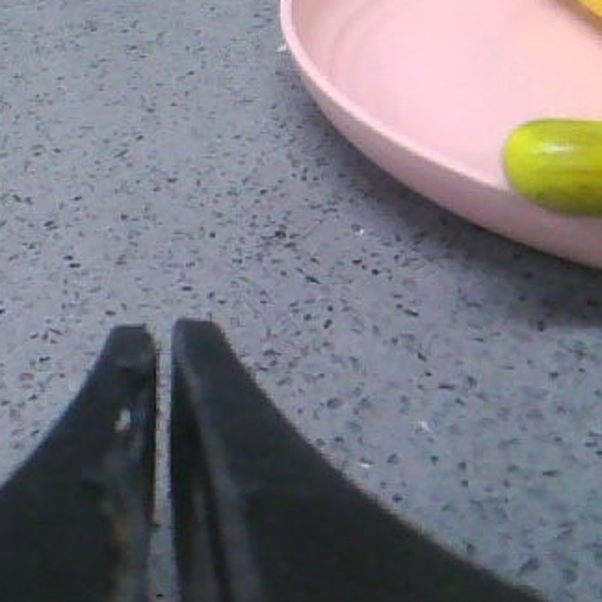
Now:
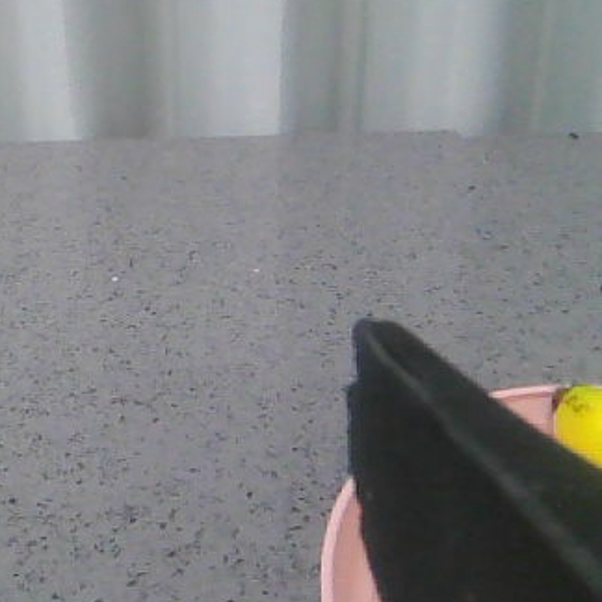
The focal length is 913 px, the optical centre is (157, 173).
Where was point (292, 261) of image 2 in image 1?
out of view
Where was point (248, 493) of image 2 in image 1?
[209, 5]
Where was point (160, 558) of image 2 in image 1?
[120, 45]
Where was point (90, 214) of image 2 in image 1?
out of view
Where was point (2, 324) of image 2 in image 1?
out of view
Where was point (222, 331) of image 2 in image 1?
out of view
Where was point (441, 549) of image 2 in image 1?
on the gripper
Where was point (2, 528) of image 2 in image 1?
out of view
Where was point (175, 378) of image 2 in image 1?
out of view
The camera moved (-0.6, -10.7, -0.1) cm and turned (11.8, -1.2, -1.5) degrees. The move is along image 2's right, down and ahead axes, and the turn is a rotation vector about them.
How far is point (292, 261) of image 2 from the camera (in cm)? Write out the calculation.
Same point in image 1: out of view, so can't triangulate
Estimated depth ≈ 50.2 cm
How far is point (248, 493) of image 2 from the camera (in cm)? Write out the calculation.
Same point in image 1: (209, 5)
Lens distortion: small
Without the rotation = (209, 5) rotated by (-11.8, 1.2, 1.5) degrees = (229, 196)
Parallax in y = 196 − 493 = -297 px
Pixels from centre = 196 − 173 = 23 px
Depth = (focal length × move down − pixels from centre × move ahead) / parallax = (913 × (-10.7) − 23 × (-0.1)) / (-297) = (-9769.1 − (-2.3)) / (-297) = -9766.8 / (-297) = 32.9 cm
